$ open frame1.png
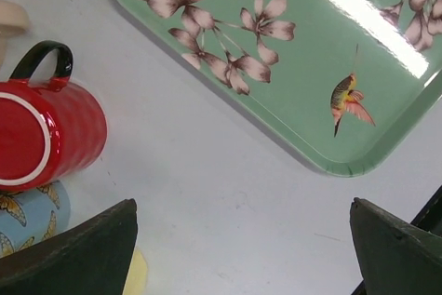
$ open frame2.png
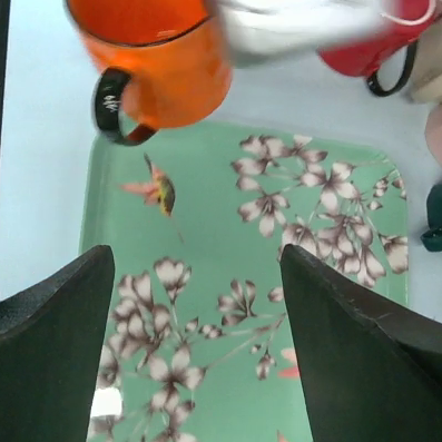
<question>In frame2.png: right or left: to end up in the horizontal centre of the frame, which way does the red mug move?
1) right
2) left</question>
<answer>2)</answer>
